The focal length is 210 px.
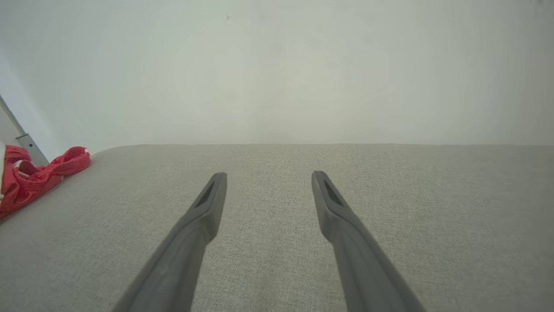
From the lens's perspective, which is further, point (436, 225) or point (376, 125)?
point (376, 125)

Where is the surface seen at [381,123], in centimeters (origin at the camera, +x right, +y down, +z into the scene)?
(24.9, -12.1, 51.0)

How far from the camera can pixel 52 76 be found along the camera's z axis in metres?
0.718

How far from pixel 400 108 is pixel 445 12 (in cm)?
18.7

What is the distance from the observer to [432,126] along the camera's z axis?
18.86 inches

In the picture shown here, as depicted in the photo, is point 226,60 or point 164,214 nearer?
point 164,214

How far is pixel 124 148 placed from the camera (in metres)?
0.557

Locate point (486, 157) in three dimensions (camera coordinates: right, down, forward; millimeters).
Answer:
(298, -22, 291)

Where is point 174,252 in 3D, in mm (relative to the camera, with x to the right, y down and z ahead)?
(-32, 25, 66)

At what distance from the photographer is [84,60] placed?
648mm

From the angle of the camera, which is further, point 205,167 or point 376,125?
point 376,125

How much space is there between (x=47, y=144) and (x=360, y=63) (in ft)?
4.099

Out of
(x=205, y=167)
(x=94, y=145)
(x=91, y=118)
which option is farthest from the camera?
(x=94, y=145)

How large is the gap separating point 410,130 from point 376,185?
0.327 meters

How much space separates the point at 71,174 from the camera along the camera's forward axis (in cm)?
43.2

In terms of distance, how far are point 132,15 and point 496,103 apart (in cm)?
89.0

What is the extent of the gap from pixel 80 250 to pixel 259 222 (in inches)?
8.26

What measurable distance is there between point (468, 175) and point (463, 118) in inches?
11.26

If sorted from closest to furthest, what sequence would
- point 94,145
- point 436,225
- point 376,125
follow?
point 436,225, point 376,125, point 94,145

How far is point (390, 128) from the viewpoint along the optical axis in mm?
509

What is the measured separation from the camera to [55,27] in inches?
23.92

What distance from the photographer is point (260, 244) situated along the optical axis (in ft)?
0.676

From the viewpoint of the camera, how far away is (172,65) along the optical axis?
57.9 centimetres
